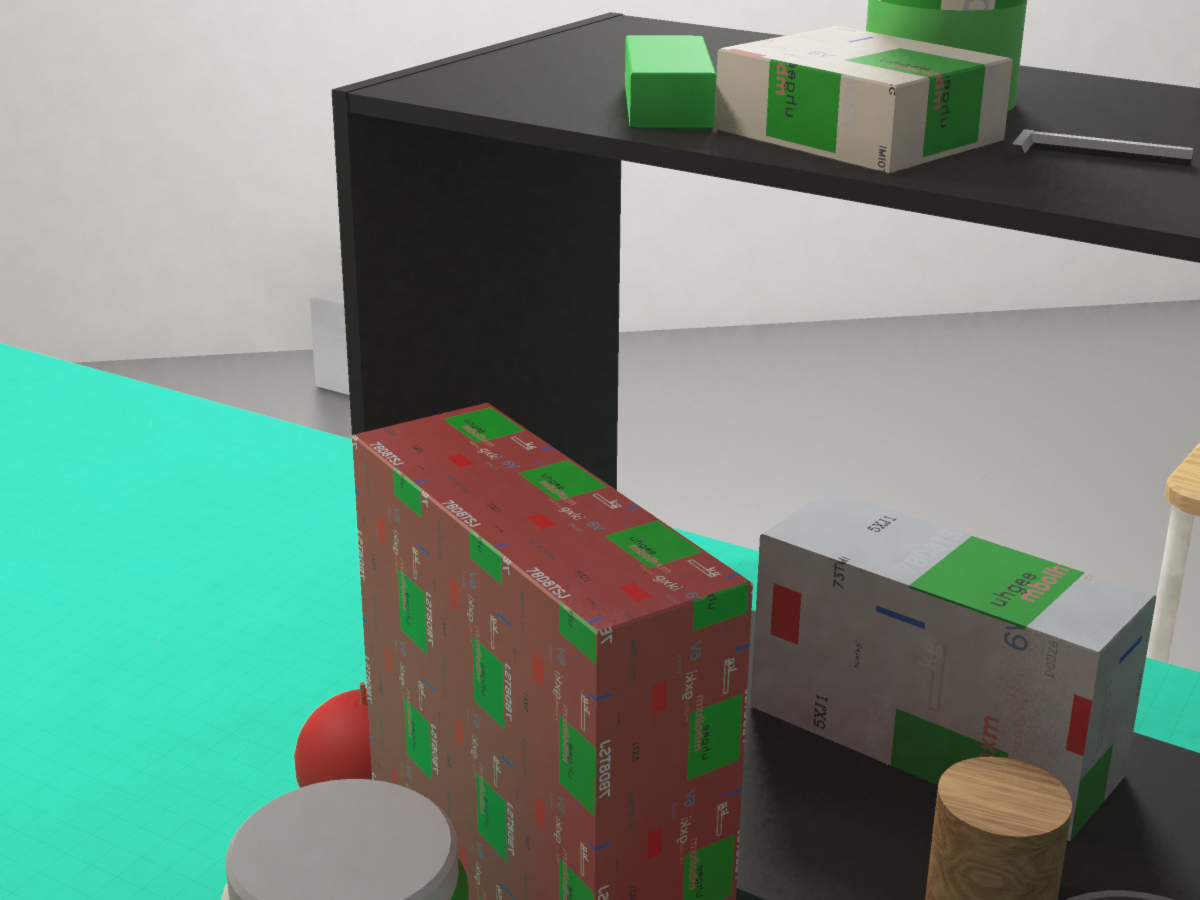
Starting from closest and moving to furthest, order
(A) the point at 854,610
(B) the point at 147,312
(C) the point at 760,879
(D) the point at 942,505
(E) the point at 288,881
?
(E) the point at 288,881, (C) the point at 760,879, (A) the point at 854,610, (D) the point at 942,505, (B) the point at 147,312

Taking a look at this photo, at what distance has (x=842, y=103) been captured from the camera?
1.842 feet

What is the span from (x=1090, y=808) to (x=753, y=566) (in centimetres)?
27.6

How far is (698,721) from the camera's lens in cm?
52.7

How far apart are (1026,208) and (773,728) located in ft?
1.156

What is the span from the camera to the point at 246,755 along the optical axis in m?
0.790

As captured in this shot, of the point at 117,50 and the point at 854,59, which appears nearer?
the point at 854,59

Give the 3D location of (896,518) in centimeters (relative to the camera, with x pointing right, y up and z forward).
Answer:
(14.1, -3.3, 79.2)

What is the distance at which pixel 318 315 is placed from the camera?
3.411 meters

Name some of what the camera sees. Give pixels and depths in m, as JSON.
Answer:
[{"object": "box", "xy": [863, 97], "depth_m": 0.554}]

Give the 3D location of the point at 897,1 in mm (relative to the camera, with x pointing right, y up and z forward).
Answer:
(111, 167, 621)

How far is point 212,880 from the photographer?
27.88 inches

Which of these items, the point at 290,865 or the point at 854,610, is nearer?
the point at 290,865

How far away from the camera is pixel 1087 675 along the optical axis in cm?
69.1

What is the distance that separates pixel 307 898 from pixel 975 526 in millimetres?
2552

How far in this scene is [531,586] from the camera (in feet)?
1.699

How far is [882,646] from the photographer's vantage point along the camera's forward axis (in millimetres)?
753

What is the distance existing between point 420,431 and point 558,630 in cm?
13.6
